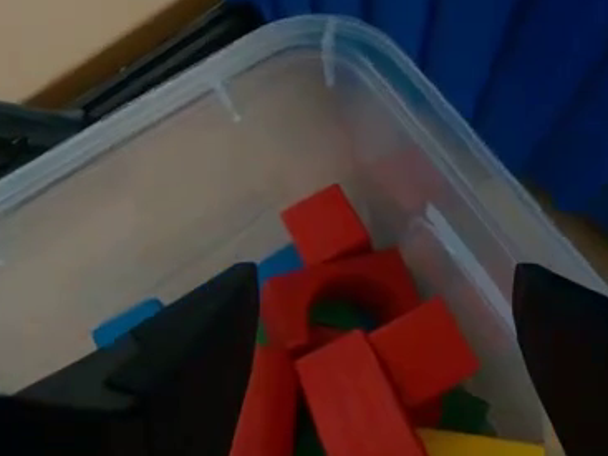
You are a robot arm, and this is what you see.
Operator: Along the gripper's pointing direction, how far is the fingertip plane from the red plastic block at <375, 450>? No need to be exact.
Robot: 4 centimeters.
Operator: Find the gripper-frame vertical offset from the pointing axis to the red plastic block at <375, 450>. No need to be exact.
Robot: 8 centimeters down.
